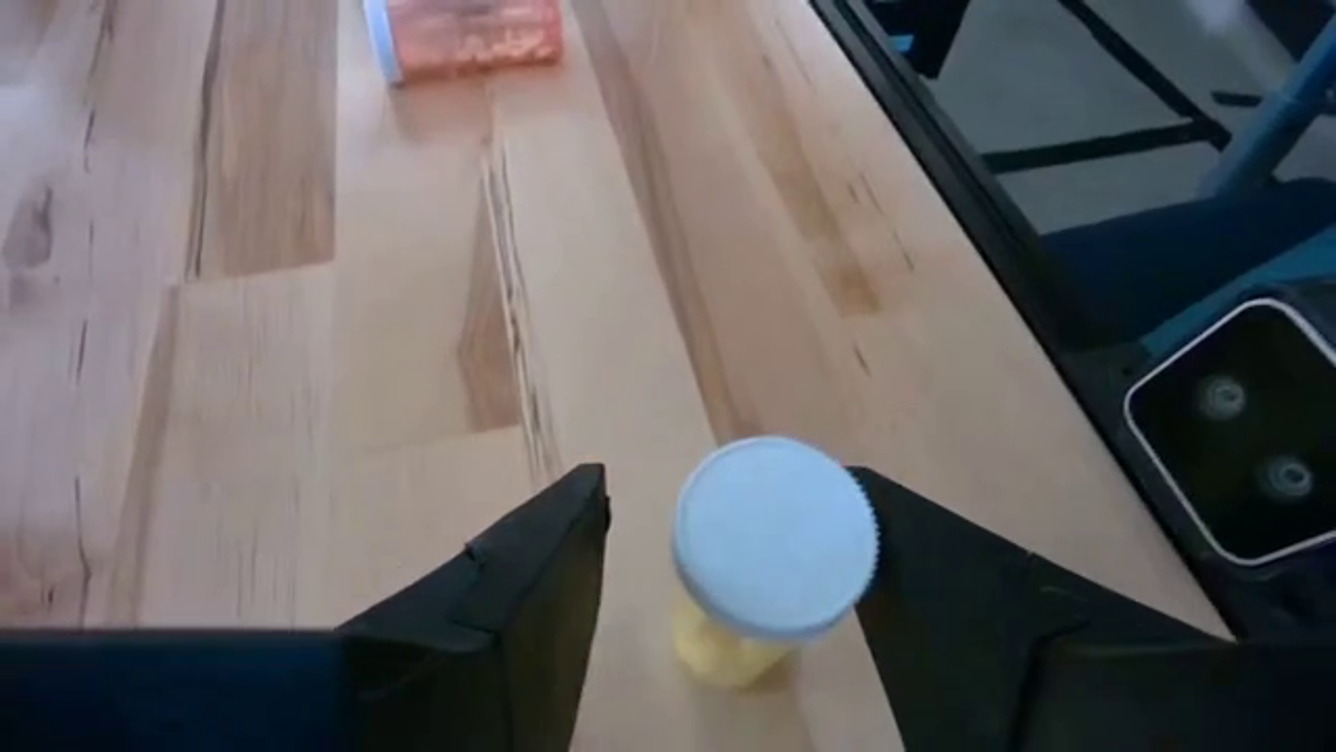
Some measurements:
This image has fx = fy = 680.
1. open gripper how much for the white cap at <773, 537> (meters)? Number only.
0.025
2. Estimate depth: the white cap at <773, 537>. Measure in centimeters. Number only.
8.3
